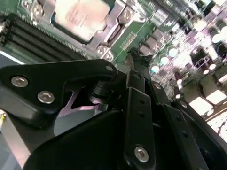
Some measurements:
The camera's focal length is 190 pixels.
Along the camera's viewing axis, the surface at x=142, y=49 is 0.182 m out.
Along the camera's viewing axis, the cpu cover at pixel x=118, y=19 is 0.168 m out.
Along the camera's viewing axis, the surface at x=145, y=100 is 0.094 m out.
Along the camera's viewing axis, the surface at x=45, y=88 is 0.077 m out.
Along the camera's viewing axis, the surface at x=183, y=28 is 0.156 m out.
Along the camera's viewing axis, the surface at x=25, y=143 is 0.066 m out.
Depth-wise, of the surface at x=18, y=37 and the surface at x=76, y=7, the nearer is the surface at x=76, y=7.
